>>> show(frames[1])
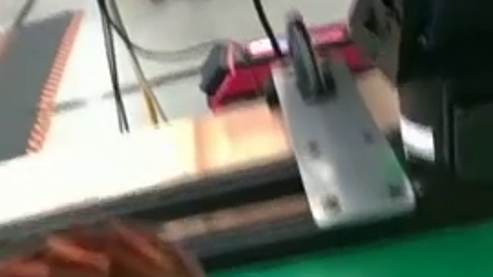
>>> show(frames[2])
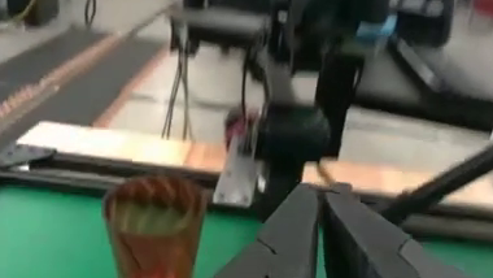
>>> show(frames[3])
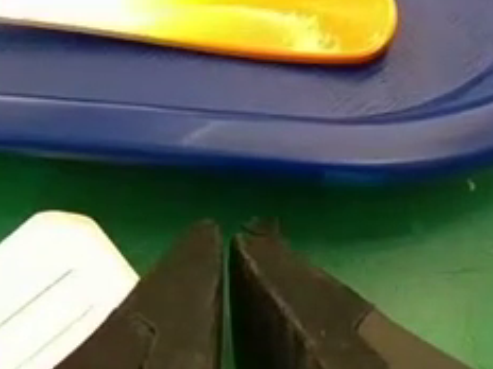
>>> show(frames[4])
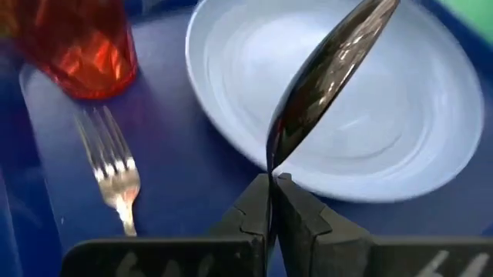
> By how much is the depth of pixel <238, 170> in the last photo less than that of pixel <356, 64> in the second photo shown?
0.629m
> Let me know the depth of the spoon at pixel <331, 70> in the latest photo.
About 0.087m
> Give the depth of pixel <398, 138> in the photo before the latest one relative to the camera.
About 0.101m
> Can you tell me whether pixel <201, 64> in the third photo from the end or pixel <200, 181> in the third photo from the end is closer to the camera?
Pixel <200, 181> in the third photo from the end
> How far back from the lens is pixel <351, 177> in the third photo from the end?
About 0.650m
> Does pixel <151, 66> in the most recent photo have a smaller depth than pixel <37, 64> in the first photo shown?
Yes
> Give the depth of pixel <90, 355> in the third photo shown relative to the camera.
About 0.064m
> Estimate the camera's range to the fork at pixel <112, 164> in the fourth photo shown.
About 0.177m
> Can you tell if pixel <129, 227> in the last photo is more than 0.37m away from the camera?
No
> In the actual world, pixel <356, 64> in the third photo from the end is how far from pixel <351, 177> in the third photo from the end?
About 0.272m
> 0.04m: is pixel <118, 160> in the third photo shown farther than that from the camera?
Yes
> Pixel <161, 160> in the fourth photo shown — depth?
About 0.185m
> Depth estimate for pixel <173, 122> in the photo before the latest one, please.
About 0.101m
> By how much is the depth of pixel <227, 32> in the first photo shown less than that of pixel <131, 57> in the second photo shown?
0.571m
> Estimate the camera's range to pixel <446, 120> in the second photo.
About 0.806m
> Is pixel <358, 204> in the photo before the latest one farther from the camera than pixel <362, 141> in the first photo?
No
